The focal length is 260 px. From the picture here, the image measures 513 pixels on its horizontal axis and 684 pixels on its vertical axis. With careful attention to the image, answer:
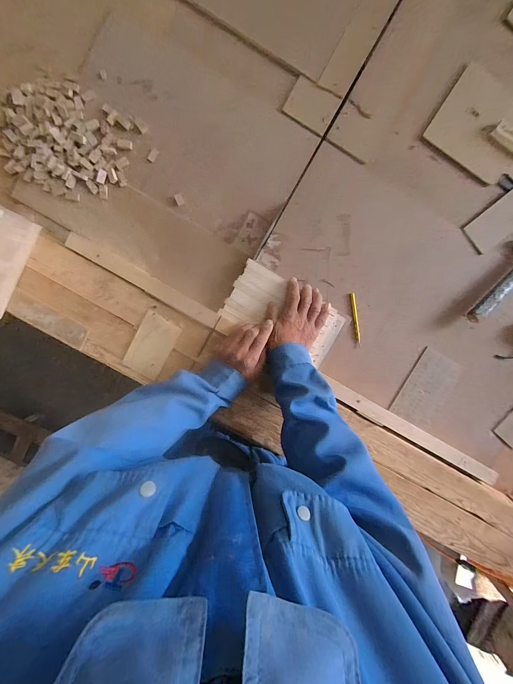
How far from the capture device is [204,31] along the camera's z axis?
0.514 meters

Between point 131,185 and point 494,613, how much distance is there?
208.9 cm

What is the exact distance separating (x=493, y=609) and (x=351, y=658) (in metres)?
1.697

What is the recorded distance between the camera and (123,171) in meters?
0.541

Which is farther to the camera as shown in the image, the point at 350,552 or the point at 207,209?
the point at 207,209

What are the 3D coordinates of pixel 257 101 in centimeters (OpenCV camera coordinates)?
(0.2, -49.5, 53.9)

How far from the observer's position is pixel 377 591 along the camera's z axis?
0.219 m

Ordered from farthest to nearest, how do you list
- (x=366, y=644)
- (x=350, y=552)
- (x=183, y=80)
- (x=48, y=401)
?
(x=48, y=401), (x=183, y=80), (x=350, y=552), (x=366, y=644)

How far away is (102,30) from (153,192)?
0.310 metres

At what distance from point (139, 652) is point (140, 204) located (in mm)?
642

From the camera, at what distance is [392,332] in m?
0.583

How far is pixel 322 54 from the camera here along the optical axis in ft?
1.721

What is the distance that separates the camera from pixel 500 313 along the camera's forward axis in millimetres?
572

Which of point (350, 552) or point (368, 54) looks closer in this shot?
point (350, 552)

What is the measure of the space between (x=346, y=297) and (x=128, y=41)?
672mm

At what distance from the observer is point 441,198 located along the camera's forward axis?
21.26 inches

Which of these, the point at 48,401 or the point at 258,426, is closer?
the point at 258,426

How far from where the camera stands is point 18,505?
0.741 ft

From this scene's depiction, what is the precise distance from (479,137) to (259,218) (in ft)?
1.595

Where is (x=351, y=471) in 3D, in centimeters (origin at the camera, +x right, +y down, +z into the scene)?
(13.2, 17.9, 36.1)

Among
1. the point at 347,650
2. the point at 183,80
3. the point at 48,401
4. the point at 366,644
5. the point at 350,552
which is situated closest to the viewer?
the point at 347,650

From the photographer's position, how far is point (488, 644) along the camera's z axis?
1.161 meters

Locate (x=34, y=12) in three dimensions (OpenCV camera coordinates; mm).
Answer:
(-429, -637, 506)
